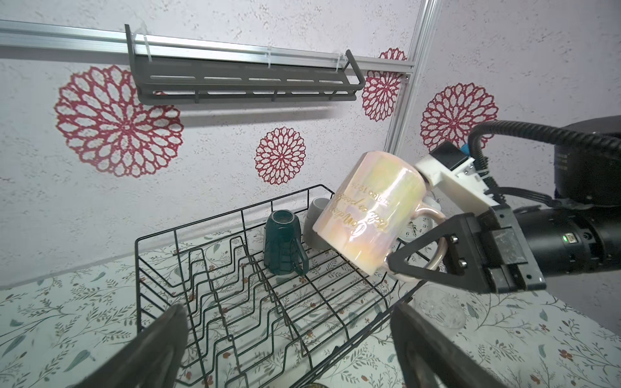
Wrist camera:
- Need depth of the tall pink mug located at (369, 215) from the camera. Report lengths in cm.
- Around 19.7 cm.
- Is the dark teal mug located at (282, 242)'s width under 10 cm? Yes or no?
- Yes.
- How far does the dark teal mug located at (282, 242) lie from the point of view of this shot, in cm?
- About 42.6 cm from the camera.
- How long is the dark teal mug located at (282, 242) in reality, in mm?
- I make the dark teal mug located at (282, 242) about 131 mm.
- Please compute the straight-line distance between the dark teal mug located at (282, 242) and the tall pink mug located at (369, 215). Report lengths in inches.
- That's roughly 10.1 in.
